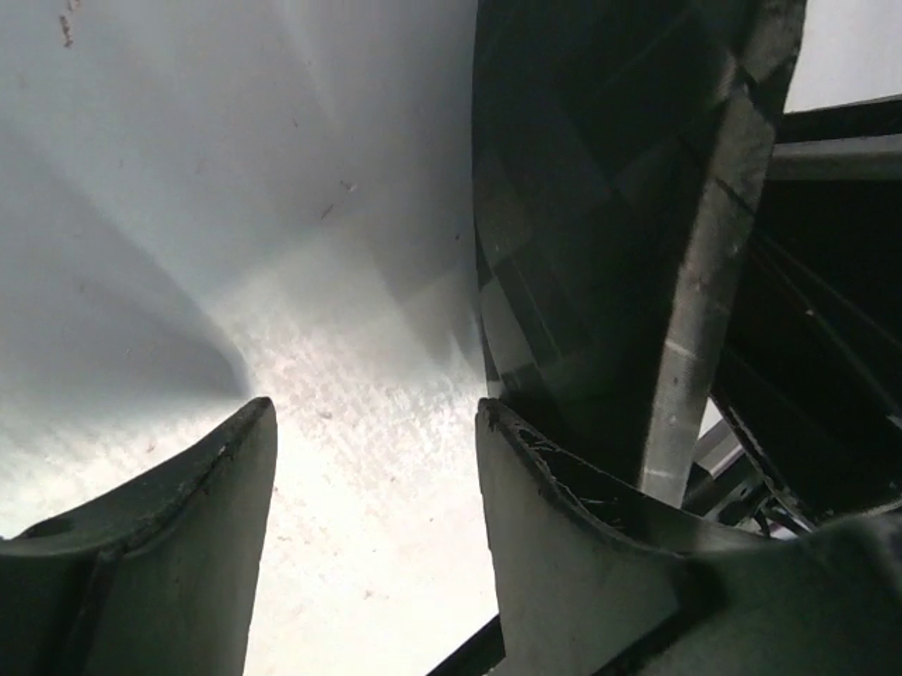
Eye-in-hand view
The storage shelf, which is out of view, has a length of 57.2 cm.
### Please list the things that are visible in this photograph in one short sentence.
The photograph shows two dark gripper fingers, a pale speckled surface, and several dark objects or structures on the right.

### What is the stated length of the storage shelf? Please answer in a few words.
57.2 cm

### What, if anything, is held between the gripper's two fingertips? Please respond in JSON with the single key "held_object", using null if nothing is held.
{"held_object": null}

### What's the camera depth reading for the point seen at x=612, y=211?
About 10.1 cm

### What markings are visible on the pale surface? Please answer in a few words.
Small dark specks

